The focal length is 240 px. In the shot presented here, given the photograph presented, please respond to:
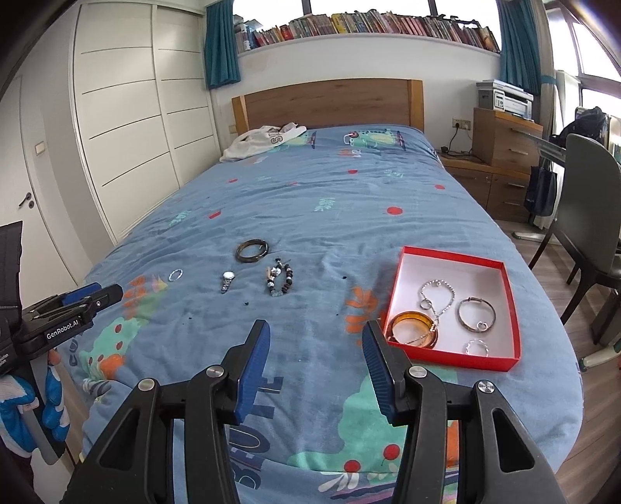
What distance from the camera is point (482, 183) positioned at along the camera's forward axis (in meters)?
1.363

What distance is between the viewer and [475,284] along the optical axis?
363 mm

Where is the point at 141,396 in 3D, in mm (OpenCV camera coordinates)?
(-58, 44, 54)

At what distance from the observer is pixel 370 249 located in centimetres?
49.0

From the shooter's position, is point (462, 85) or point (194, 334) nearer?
point (194, 334)

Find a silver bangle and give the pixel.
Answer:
(476, 313)

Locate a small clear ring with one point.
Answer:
(477,346)

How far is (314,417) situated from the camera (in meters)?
0.245

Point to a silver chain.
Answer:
(436,296)

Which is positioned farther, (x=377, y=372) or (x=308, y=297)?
(x=308, y=297)

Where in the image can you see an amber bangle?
(413, 330)

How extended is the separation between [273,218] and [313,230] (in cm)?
13.5

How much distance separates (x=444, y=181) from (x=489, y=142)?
1.009 meters

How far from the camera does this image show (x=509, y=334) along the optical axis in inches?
10.27

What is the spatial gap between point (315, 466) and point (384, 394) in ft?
0.751

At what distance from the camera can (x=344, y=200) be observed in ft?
2.305

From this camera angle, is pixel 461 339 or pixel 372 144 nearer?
pixel 461 339

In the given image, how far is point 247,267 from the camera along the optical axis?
486 mm

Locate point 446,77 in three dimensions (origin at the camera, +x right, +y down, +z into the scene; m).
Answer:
(1.024, -1.466, 1.233)

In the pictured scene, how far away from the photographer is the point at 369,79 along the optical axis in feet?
4.533

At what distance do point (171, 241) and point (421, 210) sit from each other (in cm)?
73.1
